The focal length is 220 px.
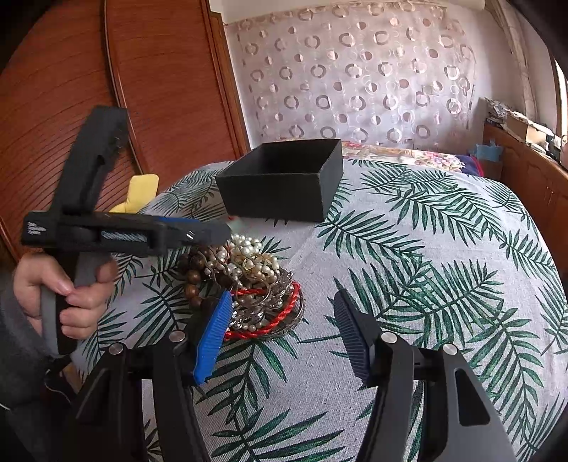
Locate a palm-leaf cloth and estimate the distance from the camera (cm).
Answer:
(426, 266), 15.7 cm

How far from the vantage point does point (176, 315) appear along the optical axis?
0.169 m

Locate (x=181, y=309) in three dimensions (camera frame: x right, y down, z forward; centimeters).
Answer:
(-9.0, 6.2, 17.4)

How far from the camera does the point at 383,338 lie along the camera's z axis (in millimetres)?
70

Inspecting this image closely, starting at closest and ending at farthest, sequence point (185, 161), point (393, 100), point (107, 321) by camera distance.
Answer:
1. point (107, 321)
2. point (185, 161)
3. point (393, 100)

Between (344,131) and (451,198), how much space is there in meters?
1.962

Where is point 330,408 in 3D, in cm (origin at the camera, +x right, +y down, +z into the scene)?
(2.7, 9.6, 9.6)

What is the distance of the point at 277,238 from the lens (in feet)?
0.741

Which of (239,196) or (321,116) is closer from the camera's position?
(239,196)

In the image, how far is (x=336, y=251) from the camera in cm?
19.5

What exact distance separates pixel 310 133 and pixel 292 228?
6.880ft

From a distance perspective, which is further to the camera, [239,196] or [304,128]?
[304,128]

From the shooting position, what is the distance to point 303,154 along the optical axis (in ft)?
1.004

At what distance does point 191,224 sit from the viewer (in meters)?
0.147

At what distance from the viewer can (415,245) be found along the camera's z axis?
17.9cm

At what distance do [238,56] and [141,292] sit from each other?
2.495 m

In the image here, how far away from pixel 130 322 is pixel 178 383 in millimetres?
171

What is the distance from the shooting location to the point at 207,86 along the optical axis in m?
1.016

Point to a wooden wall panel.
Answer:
(71, 89)
